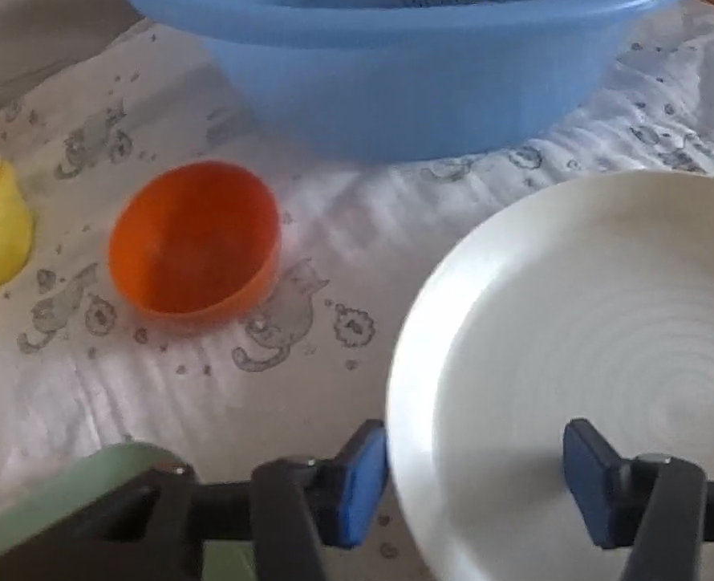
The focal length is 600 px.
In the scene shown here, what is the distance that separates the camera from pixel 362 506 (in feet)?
0.38

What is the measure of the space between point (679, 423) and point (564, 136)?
147 mm

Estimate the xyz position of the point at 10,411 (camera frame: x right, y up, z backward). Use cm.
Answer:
(-14.8, -4.9, -21.6)

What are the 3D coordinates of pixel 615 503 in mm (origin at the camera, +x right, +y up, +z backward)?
(47, -41, -99)

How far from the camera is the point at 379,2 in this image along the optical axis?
0.34m

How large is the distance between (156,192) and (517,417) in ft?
0.51

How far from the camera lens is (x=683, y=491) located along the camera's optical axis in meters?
0.08

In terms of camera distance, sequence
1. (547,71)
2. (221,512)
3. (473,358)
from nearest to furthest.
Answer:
(221,512) → (473,358) → (547,71)

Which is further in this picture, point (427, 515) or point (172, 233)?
point (172, 233)

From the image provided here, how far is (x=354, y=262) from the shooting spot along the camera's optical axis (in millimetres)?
229

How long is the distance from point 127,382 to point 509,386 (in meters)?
0.14

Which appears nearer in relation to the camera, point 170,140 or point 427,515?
point 427,515

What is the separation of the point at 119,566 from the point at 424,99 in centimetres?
18.6

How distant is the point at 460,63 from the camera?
18.8cm

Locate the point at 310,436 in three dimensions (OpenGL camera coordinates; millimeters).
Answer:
(-16, -47, -191)

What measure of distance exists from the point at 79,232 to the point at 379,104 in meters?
0.16

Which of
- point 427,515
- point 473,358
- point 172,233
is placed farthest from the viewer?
point 172,233

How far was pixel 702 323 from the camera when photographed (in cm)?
17.0

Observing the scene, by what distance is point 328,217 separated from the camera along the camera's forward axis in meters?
0.24

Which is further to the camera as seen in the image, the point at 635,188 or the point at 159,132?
the point at 159,132

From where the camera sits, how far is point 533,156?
24.6 cm

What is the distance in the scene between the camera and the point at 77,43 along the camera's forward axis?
0.33 m

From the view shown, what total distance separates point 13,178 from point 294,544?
27.9cm
